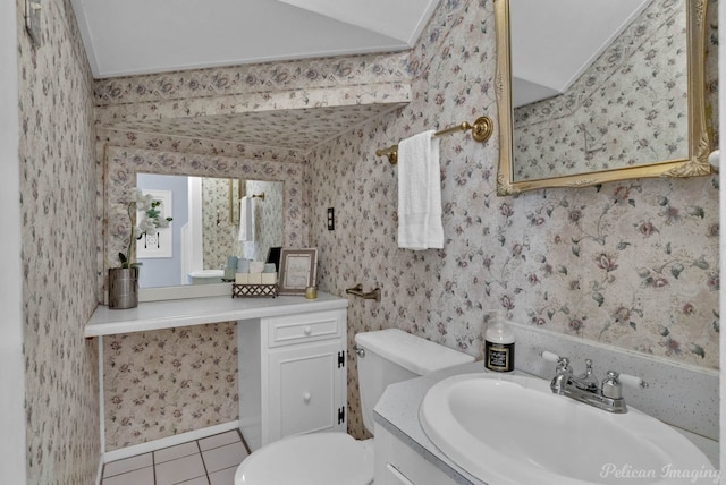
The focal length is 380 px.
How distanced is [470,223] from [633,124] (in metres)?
0.59

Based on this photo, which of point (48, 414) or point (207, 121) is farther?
point (207, 121)

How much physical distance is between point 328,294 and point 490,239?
1307mm

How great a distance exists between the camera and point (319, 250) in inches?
99.7

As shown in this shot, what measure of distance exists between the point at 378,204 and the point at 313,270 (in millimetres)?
736

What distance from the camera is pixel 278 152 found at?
2.57 m

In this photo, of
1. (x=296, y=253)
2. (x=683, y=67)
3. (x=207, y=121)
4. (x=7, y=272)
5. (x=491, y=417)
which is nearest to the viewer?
(x=7, y=272)

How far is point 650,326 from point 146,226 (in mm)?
2225

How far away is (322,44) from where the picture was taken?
162 cm

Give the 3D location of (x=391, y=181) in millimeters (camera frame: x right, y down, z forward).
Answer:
(138, -290, 1822)

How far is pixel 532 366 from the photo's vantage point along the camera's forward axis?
1179mm

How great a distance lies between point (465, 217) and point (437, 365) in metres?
0.55

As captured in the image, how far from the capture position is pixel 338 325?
85.0 inches

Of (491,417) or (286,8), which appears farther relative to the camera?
(286,8)

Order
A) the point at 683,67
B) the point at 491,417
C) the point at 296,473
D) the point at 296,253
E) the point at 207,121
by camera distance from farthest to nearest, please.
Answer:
the point at 296,253 > the point at 207,121 > the point at 296,473 > the point at 491,417 > the point at 683,67

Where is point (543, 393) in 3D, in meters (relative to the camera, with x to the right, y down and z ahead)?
(0.47, 0.39, 0.99)

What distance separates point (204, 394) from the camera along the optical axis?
238cm

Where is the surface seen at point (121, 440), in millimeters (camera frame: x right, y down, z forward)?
(-1353, 1111, 2143)

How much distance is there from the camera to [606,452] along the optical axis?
0.85 metres

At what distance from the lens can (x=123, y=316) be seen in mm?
1760

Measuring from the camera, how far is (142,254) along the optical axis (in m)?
2.15

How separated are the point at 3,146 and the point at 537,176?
4.08ft
